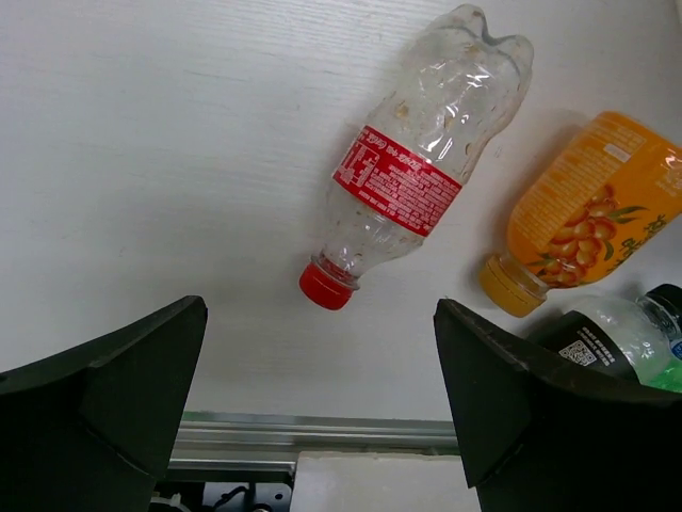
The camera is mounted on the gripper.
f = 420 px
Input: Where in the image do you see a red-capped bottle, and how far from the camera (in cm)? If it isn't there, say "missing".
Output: (410,181), 19.3cm
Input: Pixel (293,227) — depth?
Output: 25.2cm, roughly.
